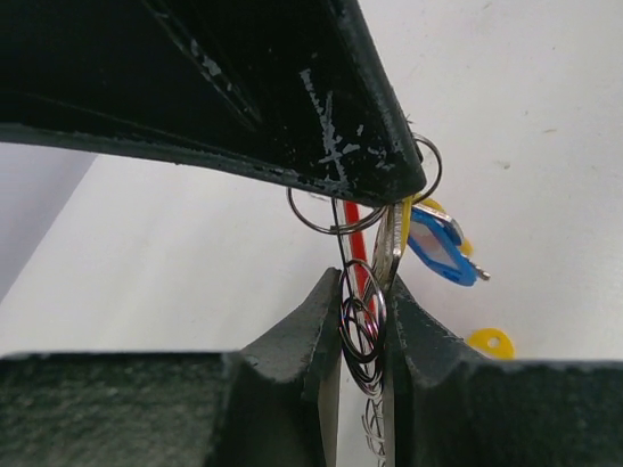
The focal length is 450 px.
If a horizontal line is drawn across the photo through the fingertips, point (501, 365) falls below it.
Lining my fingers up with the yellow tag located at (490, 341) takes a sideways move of 5.8 cm to the right.
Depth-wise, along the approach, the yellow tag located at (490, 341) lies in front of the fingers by 1.0 cm.
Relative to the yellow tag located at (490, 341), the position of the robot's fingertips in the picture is higher.
